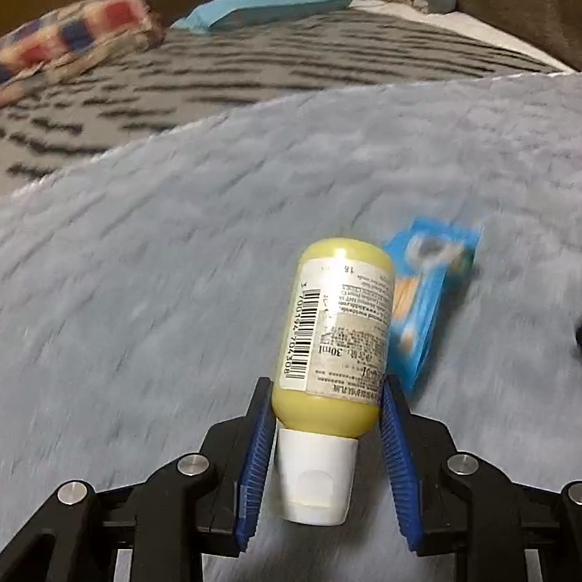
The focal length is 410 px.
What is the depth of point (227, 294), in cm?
21.4
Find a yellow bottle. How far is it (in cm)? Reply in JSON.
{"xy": [334, 345], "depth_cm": 10.4}
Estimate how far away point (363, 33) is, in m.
0.816
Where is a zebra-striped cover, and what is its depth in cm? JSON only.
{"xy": [143, 92], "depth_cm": 58.1}
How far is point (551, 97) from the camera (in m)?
0.457
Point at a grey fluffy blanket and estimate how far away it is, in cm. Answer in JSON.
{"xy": [77, 327], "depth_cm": 20.4}
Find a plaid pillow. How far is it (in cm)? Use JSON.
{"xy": [117, 20], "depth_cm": 83.8}
